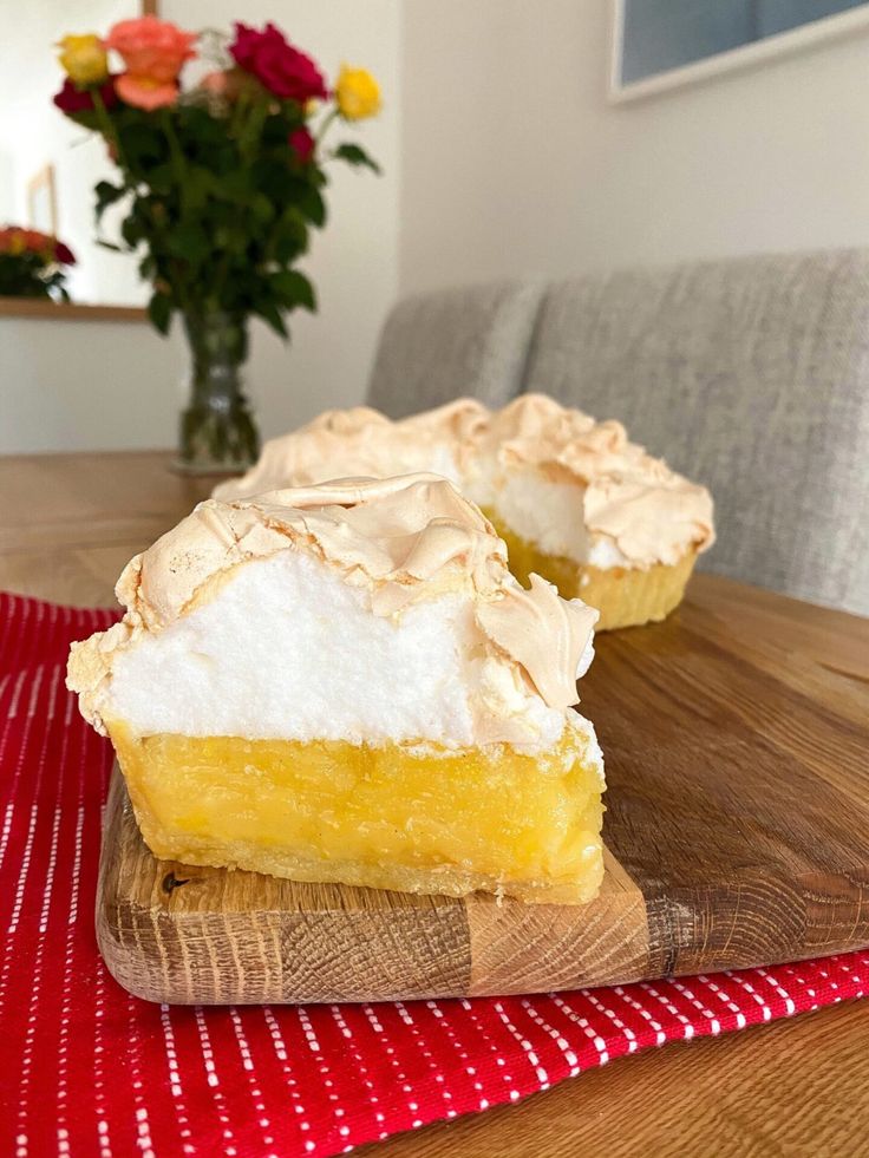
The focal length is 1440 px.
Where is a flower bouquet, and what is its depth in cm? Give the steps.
Location: (214, 190)
Edge pixels: (200, 34), (242, 466)
Apparent size = sqrt((242 - 200)^2 + (466 - 34)^2) = 434 px
True size ≈ 40.7 cm
Depth = focal length * true size / apparent size = 1440 * 40.7 / 434 = 135.0 cm
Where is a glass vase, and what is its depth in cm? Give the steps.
Location: (216, 398)
Edge pixels: (215, 311), (217, 472)
Apparent size = sqrt((217 - 215)^2 + (472 - 311)^2) = 161 px
True size ≈ 16.5 cm
Depth = focal length * true size / apparent size = 1440 * 16.5 / 161 = 147.6 cm
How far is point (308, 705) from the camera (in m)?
0.70
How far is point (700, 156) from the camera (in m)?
1.47
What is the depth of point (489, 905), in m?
0.69
